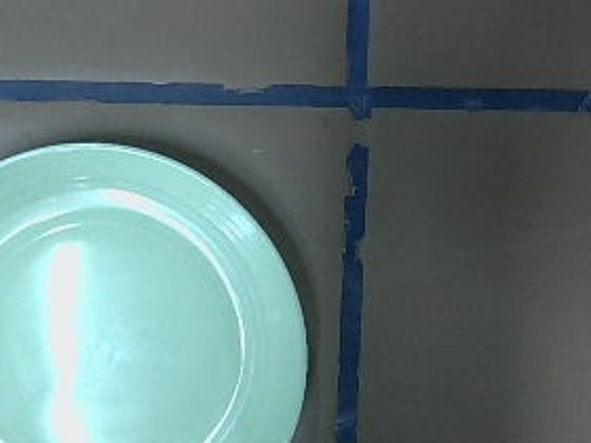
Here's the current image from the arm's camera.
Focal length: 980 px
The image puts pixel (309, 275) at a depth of 47.9cm.
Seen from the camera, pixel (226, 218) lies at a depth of 45.9cm.
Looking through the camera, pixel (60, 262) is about 46.6cm away.
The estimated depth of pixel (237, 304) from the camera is 47.1cm.
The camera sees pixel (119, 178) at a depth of 45.2cm.
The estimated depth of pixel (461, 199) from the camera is 47.9cm.
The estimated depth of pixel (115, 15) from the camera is 45.9cm.
